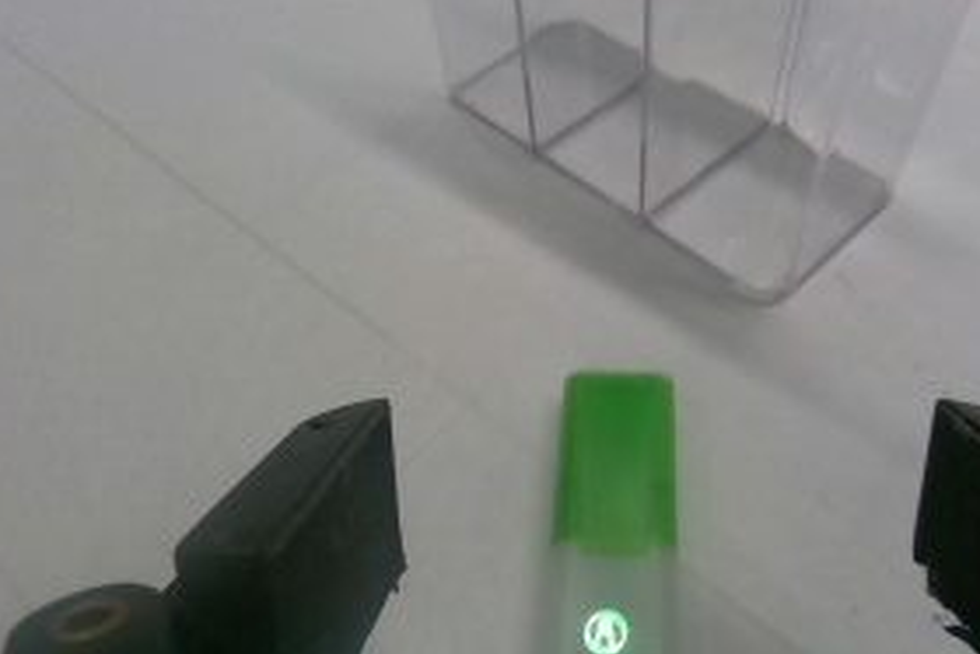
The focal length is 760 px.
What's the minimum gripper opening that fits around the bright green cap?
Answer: Approximately 2.2 cm.
